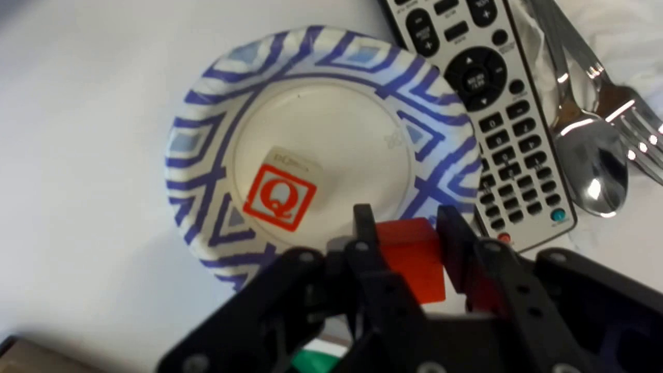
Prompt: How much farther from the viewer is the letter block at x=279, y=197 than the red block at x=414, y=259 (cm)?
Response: 3.5 cm

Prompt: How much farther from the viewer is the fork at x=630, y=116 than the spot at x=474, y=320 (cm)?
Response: 10.3 cm

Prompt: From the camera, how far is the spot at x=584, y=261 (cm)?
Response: 11.6 cm

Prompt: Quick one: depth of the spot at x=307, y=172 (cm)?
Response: 19.8 cm

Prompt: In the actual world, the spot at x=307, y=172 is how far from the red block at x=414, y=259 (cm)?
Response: 7.3 cm

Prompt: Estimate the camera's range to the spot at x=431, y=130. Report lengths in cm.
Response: 18.5 cm

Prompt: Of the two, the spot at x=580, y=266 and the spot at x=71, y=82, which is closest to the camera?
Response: The spot at x=580, y=266

